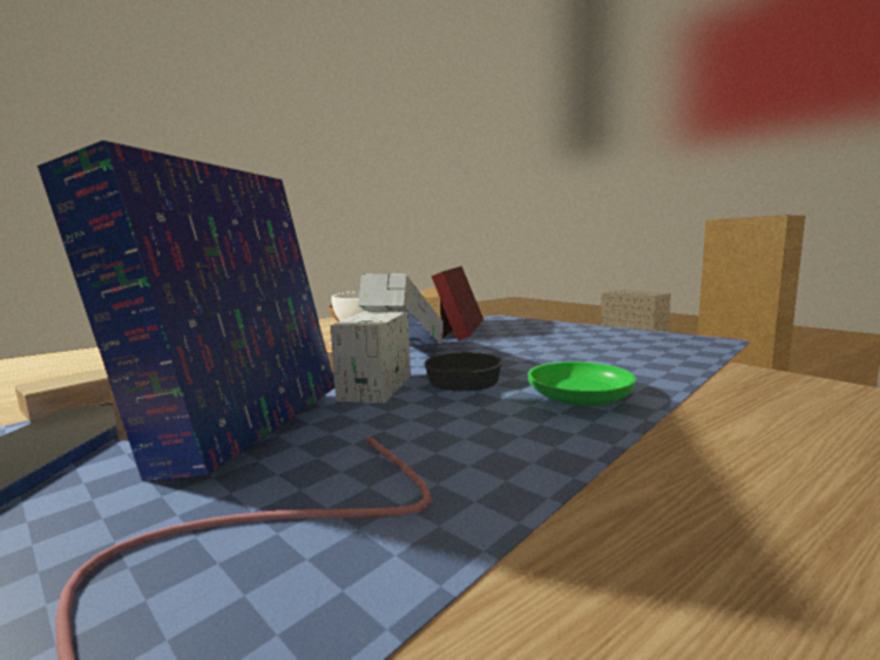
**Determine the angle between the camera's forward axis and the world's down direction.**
79 degrees

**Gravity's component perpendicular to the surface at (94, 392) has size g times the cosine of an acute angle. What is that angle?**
90 degrees

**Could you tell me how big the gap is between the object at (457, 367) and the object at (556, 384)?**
2.7 cm

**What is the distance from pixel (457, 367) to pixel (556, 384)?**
10.0 cm

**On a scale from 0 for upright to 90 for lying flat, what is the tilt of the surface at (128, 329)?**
0 degrees

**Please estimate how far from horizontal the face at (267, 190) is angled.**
79 degrees

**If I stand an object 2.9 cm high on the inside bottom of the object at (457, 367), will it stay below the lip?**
no

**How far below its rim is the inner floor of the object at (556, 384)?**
1.3 cm

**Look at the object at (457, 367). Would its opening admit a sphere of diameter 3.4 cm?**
yes

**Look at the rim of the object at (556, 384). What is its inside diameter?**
7.7 cm

